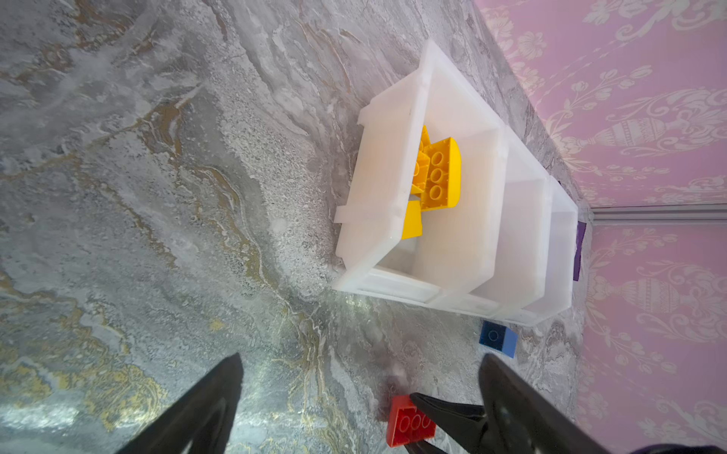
closer one? the spot at pixel (381,196) / the spot at pixel (651,220)
Tell me briefly.
Looks like the spot at pixel (381,196).

So how far away from us is the spot at pixel (313,39) in this picture? Round it. Tell me briefly.
Depth: 22 cm.

Quick one: depth of the spot at pixel (638,321)? Round it. Tell me briefly.
Around 64 cm.

distance from camera to the spot at pixel (72,266)? Round it. Tell me briefly.
Estimated at 13 cm.

